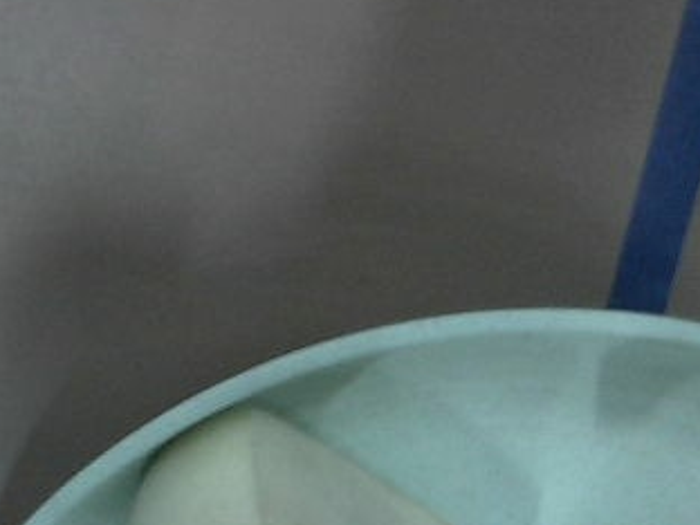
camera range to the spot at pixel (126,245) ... 16 centimetres.
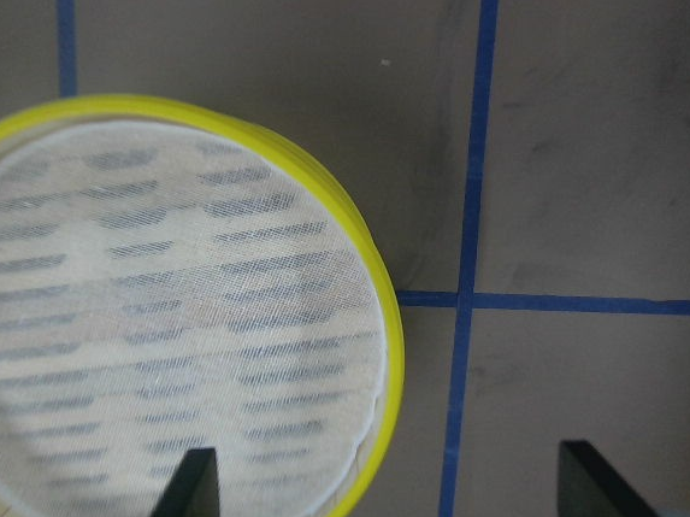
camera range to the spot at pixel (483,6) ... 32 centimetres.
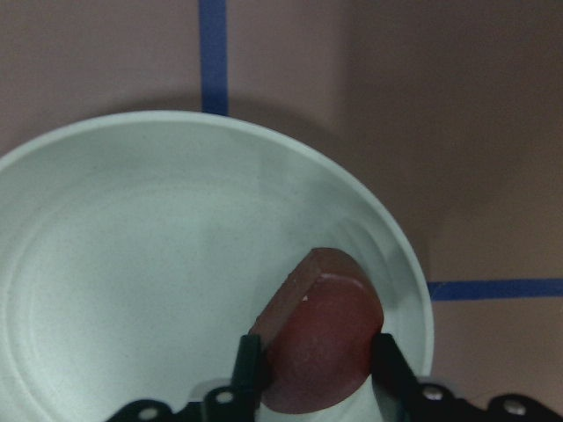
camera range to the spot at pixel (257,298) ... 18 centimetres.
